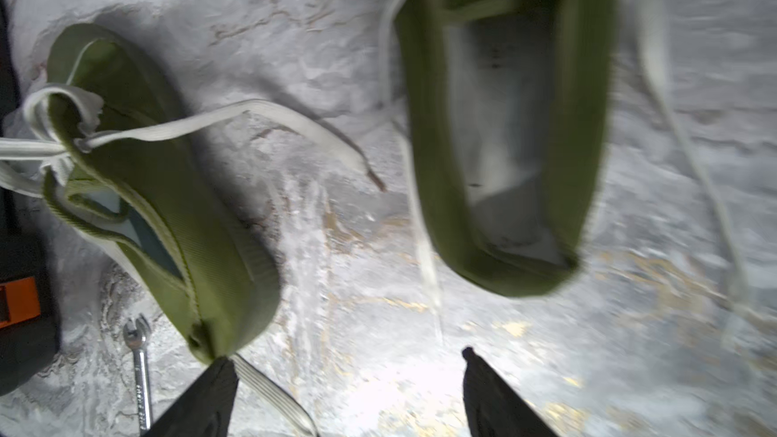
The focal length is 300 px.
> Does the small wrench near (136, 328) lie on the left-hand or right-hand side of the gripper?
Left.
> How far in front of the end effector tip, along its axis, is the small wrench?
Roughly 13.0 centimeters.
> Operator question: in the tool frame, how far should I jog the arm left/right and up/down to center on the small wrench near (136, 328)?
Left 19.4 centimeters, down 12.5 centimeters.
